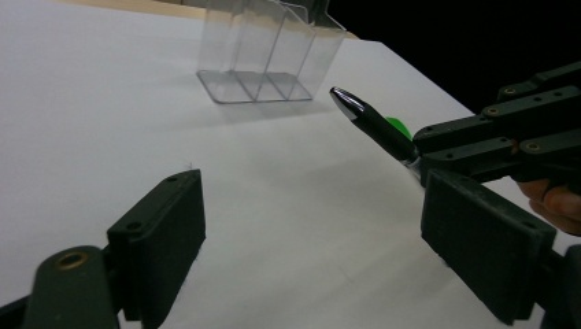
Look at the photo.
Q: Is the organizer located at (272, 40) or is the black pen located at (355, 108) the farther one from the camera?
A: organizer
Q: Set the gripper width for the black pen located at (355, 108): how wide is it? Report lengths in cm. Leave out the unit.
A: 1.0
